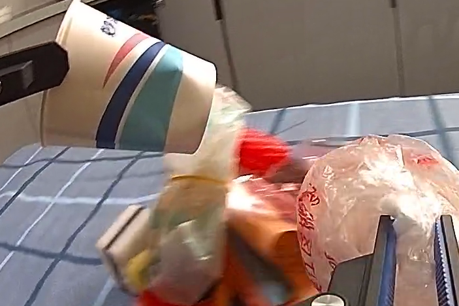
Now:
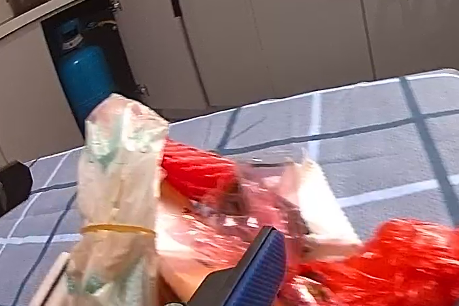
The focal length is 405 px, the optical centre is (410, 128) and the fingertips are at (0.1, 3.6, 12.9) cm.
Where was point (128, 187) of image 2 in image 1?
[216, 150]
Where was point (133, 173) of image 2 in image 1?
[221, 140]
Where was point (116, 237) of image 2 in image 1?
[203, 186]
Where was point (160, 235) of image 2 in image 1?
[233, 191]
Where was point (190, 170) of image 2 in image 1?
[253, 148]
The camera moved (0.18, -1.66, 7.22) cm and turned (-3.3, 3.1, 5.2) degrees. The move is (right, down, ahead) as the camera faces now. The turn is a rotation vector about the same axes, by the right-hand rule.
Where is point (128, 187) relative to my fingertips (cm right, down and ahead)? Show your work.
Same point in image 1: (216, 150)
Lens distortion: too large to triangulate
Depth by eye ~ 16.1 cm
Right of the camera ~ -13.8 cm
Down from the camera ~ 2.9 cm
Offset = (right, down, depth) - fingertips = (-13.8, 2.9, 16.1) - (0.1, 3.6, 12.9) = (-13.9, -0.7, 3.2) cm
Between the fingers? no
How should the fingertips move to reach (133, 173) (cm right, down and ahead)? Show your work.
Same point in image 1: (221, 140)
Lens distortion: too large to triangulate
Depth by eye ~ 16.4 cm
Right of the camera ~ -13.6 cm
Down from the camera ~ 2.2 cm
Offset = (right, down, depth) - fingertips = (-13.6, 2.2, 16.4) - (0.1, 3.6, 12.9) = (-13.7, -1.4, 3.5) cm
Between the fingers? no
